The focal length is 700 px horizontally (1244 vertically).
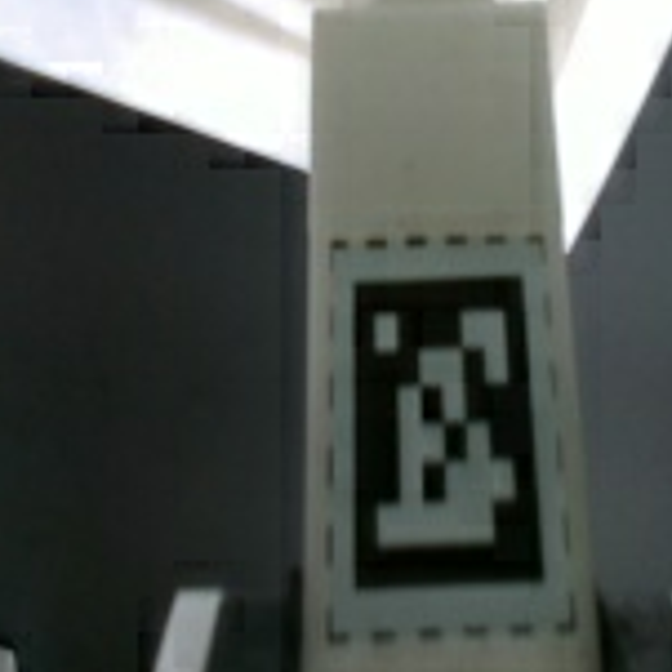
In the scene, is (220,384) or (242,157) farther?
(220,384)

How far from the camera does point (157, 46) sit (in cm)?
15.6

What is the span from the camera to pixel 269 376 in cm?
26.3

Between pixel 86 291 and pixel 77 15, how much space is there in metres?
0.100

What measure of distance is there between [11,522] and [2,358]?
75mm

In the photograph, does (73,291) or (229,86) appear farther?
(73,291)

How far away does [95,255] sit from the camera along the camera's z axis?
237mm

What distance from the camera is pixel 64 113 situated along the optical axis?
20.7cm

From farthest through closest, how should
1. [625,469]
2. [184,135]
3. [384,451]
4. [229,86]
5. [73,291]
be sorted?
[625,469] → [73,291] → [184,135] → [229,86] → [384,451]

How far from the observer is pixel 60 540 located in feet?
1.089

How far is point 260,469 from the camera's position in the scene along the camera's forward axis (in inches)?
11.61

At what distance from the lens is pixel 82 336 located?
258 millimetres

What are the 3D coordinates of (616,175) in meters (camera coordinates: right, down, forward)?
(0.084, -0.027, 0.205)

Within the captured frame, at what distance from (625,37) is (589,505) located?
173mm

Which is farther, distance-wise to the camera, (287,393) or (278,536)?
(278,536)

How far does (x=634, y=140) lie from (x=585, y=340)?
5.5 cm

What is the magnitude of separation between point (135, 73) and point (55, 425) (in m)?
0.151

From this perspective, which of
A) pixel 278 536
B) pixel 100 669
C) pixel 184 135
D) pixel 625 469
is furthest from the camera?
pixel 100 669

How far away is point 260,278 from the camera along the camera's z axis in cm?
23.7

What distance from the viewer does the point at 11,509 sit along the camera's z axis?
32.0cm

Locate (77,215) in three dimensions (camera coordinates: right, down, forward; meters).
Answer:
(-0.080, -0.021, 0.228)

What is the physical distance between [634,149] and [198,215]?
0.133 metres

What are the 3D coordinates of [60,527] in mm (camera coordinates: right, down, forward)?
(-121, 47, 325)
